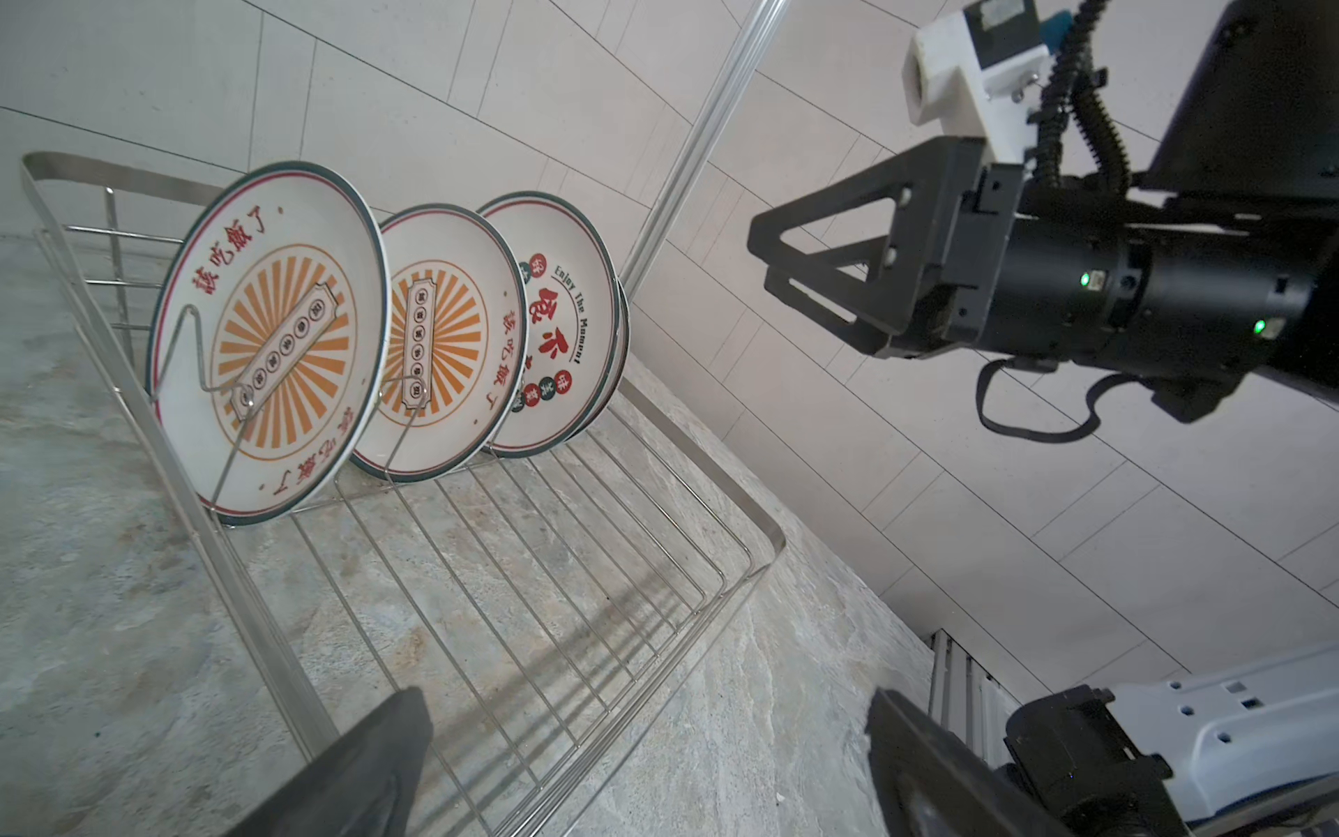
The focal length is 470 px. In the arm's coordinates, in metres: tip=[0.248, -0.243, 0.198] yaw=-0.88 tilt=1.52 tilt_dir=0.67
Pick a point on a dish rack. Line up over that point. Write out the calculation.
Dish rack: at (537, 588)
Going straight down, the gripper lands: below the image
Gap right in the image: about 0.012 m
Gap up in the image: about 0.199 m
Image right, in the arm's axes = (cos(yaw), sin(yaw)) = (cos(-0.88), sin(-0.88)) = (0.637, -0.771)
Image up, in the arm's axes = (-sin(yaw), cos(yaw)) = (0.771, 0.637)
Move = gap right * image right + gap up * image up = 0.012 * (0.637, -0.771) + 0.199 * (0.771, 0.637) = (0.161, 0.118) m
New position = tip + move = (0.248, -0.243) + (0.161, 0.118) = (0.409, -0.125) m
Length of the move = sqrt(0.161^2 + 0.118^2) = 0.200 m
Lined up before moving (within 0.02 m)? 0.200 >= 0.02, so no
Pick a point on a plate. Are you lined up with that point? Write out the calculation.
Plate: at (276, 271)
Going straight down, the gripper lands: below the image
Gap right in the image: about -0.200 m
Gap up in the image: about 0.218 m
Image right, in the arm's axes = (cos(yaw), sin(yaw)) = (cos(-0.88), sin(-0.88)) = (0.637, -0.771)
Image up, in the arm's axes = (-sin(yaw), cos(yaw)) = (0.771, 0.637)
Move = gap right * image right + gap up * image up = -0.200 * (0.637, -0.771) + 0.218 * (0.771, 0.637) = (0.041, 0.293) m
New position = tip + move = (0.248, -0.243) + (0.041, 0.293) = (0.289, 0.050) m
Length of the move = sqrt(0.041^2 + 0.293^2) = 0.296 m
Lined up (within 0.02 m)? 0.296 >= 0.02, so no
